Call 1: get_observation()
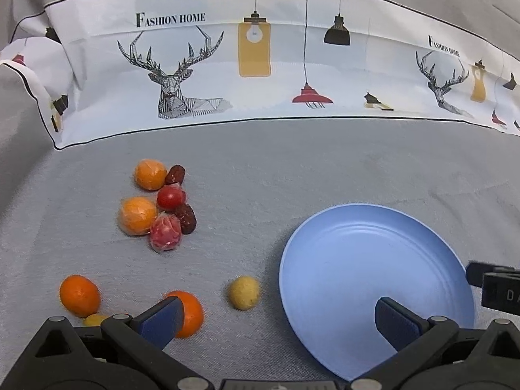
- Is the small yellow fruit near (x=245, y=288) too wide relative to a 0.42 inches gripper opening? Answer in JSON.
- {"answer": true}
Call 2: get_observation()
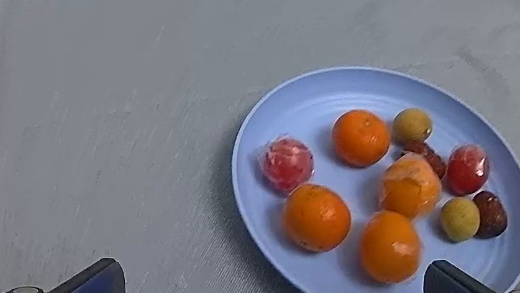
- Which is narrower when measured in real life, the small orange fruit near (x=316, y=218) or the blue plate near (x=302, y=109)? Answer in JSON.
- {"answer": "small orange fruit"}
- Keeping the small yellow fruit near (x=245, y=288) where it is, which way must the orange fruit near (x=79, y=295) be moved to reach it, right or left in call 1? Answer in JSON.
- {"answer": "right"}
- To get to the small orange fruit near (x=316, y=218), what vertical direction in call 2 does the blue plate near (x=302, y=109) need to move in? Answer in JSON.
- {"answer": "down"}
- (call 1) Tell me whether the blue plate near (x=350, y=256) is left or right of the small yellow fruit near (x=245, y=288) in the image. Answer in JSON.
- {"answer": "right"}
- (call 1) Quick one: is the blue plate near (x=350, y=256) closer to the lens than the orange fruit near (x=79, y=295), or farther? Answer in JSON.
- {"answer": "farther"}
